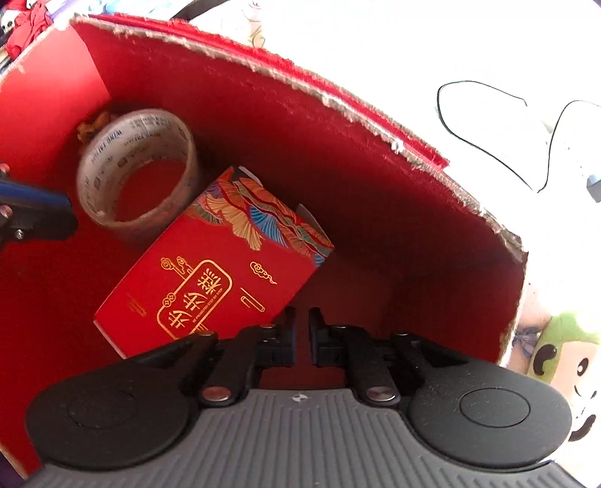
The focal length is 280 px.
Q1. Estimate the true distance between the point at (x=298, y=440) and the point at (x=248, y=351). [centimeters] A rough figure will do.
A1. 4 centimeters

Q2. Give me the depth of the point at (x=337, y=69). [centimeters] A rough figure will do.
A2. 35 centimeters

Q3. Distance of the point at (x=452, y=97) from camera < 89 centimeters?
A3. yes

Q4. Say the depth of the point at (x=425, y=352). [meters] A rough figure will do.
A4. 0.08 meters

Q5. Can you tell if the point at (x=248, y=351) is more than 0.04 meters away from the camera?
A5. yes

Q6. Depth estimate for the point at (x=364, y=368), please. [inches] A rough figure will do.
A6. 3 inches

